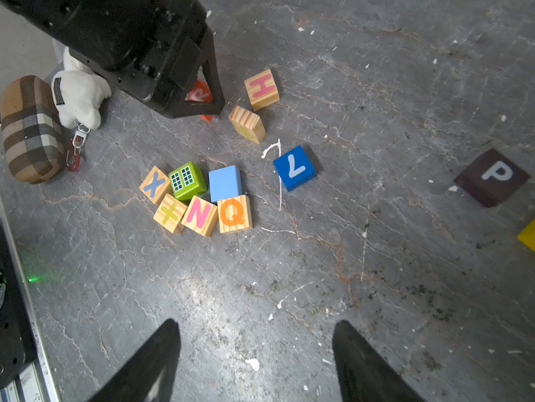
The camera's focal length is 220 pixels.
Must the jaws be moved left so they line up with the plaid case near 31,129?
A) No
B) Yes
B
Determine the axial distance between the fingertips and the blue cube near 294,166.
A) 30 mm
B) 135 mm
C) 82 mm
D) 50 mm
B
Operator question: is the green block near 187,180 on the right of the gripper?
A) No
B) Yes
A
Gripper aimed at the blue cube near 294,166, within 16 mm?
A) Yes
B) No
B
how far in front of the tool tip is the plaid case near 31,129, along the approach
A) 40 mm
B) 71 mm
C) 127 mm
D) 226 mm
D
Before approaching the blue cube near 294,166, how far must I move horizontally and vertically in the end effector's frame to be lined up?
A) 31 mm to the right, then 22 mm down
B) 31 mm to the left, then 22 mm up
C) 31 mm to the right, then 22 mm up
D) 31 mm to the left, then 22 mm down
C
